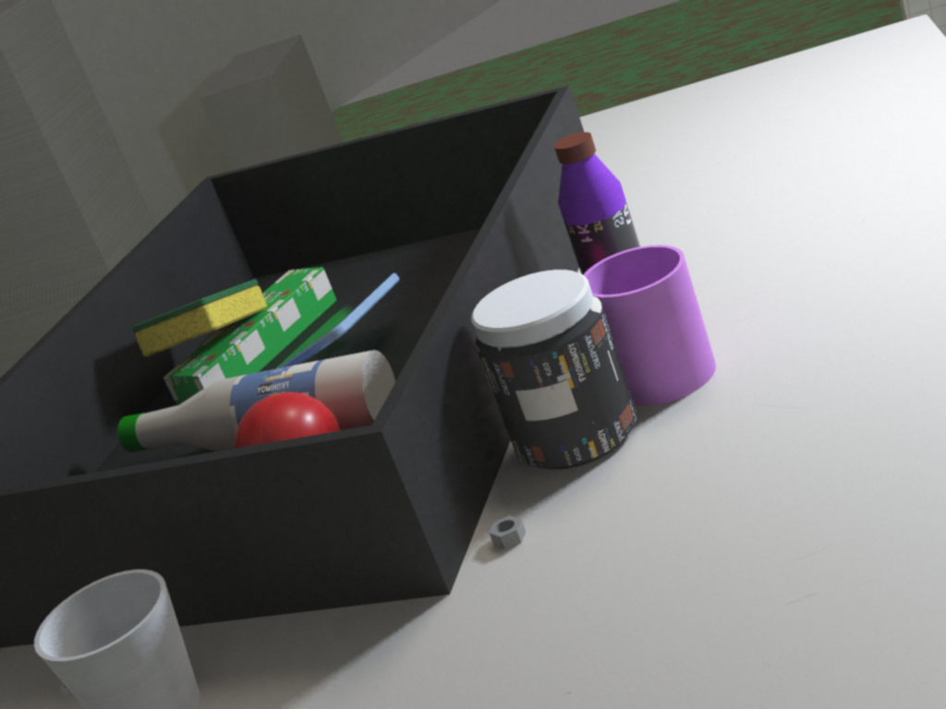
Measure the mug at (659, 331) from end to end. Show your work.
True size ≈ 11.4 cm
Opposite edges: (627, 250), (684, 395)
Size in pixels = √((684 - 627)² + (395 - 250)²) = 156 px
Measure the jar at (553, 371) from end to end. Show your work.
True size ≈ 13.3 cm
Opposite edges: (522, 277), (584, 463)
Size in pixels = √((584 - 522)² + (463 - 277)²) = 196 px
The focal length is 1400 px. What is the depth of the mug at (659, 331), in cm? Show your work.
Distance from the camera = focal length · true size / size in pixels = 1400 · 11.4 / 156 = 102.3 cm
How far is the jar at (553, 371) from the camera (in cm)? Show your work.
Distance from the camera = focal length · true size / size in pixels = 1400 · 13.3 / 196 = 95.0 cm
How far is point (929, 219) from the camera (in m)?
1.089
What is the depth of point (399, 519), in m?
0.834
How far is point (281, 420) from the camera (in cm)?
97.4
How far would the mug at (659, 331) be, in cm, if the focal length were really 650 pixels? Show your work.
Distance from the camera = focal length · true size / size in pixels = 650 · 11.4 / 156 = 47.5 cm
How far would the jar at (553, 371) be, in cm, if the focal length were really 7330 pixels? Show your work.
Distance from the camera = focal length · true size / size in pixels = 7330 · 13.3 / 196 = 497.4 cm
